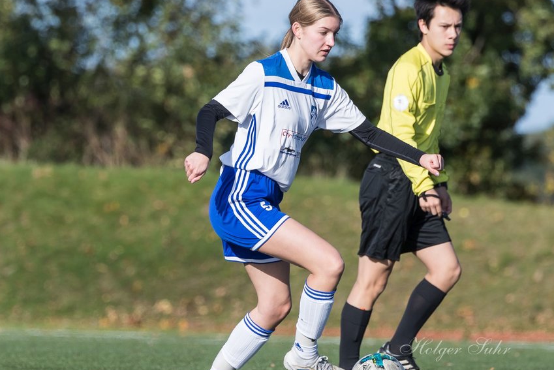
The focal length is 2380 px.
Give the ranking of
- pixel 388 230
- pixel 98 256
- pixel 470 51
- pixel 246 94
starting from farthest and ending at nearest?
pixel 470 51
pixel 98 256
pixel 388 230
pixel 246 94

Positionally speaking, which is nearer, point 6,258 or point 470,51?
point 6,258

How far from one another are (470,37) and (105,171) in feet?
32.6

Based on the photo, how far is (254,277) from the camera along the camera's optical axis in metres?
12.3

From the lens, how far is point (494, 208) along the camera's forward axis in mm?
43273

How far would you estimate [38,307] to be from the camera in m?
38.5

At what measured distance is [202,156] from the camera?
36.4 feet

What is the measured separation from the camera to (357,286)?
48.8 ft

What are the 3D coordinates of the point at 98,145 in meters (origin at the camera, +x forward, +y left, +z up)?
(56.21, 4.23, 0.94)

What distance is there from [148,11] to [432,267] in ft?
124

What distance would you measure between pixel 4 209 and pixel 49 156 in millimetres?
13748

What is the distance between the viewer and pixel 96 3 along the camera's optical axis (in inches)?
2468

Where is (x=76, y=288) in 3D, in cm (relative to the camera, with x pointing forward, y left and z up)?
(3932, 333, -171)

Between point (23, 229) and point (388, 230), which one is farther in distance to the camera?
point (23, 229)

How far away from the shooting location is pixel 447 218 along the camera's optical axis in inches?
592

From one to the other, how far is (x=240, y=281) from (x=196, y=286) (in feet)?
2.40

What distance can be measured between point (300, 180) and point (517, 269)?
9472 mm

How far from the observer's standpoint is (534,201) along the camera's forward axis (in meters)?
55.7

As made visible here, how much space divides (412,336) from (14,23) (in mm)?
48150

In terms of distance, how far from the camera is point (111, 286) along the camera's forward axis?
39.5m

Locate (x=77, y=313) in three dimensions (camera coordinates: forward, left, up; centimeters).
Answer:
(3826, 322, -207)

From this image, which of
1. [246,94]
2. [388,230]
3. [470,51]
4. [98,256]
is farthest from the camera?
[470,51]

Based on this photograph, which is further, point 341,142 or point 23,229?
point 341,142
